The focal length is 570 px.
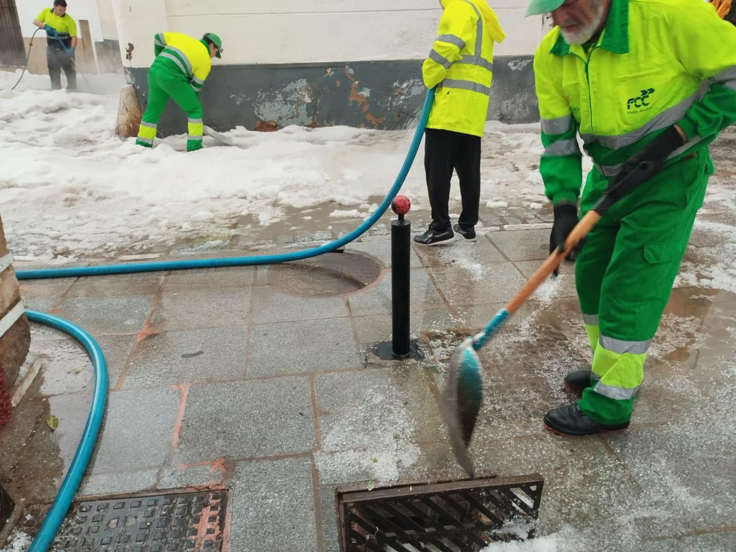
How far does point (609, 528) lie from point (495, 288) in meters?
2.10

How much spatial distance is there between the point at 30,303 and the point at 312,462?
269 cm

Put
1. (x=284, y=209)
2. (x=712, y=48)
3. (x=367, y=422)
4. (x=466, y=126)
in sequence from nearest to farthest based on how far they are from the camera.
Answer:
(x=712, y=48) → (x=367, y=422) → (x=466, y=126) → (x=284, y=209)

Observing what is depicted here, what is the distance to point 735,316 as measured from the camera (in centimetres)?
351

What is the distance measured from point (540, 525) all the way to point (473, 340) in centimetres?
71

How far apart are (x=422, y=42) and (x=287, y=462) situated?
8.09m

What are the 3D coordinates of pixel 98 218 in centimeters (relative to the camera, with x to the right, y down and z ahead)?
(-267, -57, 561)

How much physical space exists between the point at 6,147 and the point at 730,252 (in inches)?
345

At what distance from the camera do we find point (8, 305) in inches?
112

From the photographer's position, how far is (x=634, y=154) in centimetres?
214

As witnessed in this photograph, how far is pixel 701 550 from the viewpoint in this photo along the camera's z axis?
6.34ft

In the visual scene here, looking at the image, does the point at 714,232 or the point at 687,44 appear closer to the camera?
the point at 687,44

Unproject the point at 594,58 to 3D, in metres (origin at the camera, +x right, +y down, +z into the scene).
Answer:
(0.84, -0.81, 2.09)

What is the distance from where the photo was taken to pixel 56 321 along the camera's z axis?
3.49 metres

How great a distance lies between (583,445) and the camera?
2445 mm

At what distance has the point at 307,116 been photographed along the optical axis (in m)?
9.14

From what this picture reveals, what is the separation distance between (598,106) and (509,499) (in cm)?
148

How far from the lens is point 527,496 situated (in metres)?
2.02

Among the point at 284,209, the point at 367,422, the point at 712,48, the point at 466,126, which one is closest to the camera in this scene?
the point at 712,48

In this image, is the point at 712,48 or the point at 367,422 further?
the point at 367,422

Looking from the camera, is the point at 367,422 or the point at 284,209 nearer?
the point at 367,422

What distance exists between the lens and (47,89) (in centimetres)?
1354

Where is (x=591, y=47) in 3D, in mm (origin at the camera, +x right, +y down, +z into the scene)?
(829, -848, 2096)
